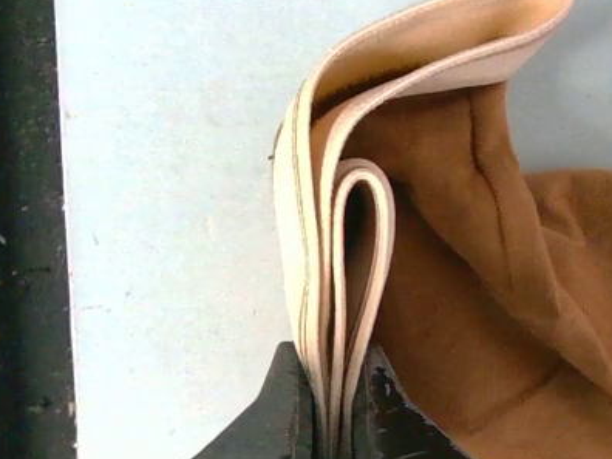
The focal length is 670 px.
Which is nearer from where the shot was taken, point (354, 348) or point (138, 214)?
point (354, 348)

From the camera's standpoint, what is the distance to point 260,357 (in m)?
0.175

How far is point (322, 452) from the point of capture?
8.5cm

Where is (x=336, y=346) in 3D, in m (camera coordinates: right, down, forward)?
(0.005, 0.020, 0.110)

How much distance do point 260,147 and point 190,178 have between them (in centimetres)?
1.9

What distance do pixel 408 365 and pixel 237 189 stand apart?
6.1 cm

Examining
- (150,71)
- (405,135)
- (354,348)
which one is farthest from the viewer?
(150,71)

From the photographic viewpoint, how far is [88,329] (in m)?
0.169

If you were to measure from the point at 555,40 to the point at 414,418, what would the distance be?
0.119m

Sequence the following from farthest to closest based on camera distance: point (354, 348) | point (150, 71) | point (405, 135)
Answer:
point (150, 71)
point (405, 135)
point (354, 348)

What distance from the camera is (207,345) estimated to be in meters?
0.173

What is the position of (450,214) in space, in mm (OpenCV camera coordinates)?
(31, -3, 143)

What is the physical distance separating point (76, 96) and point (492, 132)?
3.80 inches

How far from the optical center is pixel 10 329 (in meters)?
0.175

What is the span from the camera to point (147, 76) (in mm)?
164

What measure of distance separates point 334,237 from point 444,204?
43 mm

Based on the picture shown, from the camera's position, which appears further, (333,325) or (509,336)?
(509,336)

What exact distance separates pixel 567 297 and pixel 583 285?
18 millimetres

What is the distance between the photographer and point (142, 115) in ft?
0.541

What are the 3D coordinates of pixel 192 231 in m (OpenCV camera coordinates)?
(-0.028, 0.001, 0.169)

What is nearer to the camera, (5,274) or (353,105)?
(353,105)

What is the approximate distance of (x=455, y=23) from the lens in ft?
0.394

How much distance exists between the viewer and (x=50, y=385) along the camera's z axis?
178 mm
